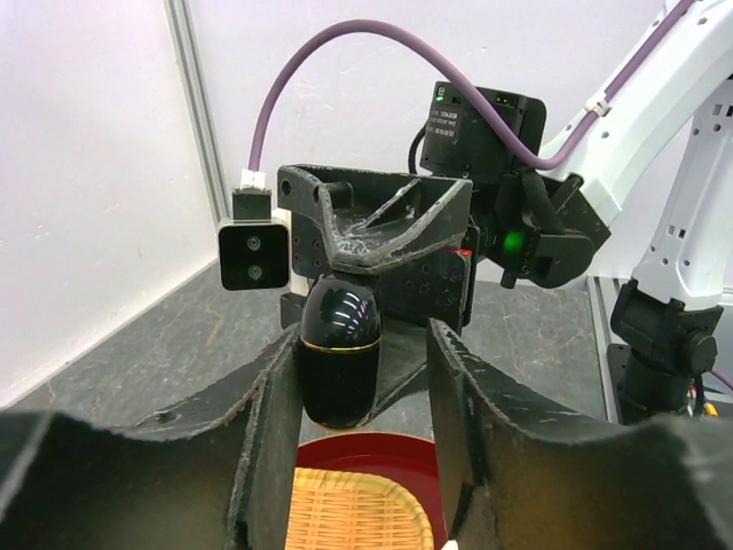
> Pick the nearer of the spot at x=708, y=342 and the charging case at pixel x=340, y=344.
That would be the charging case at pixel x=340, y=344.
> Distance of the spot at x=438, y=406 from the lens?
About 12.5cm from the camera.
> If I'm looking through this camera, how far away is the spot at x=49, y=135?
Somewhere near 61.2cm.
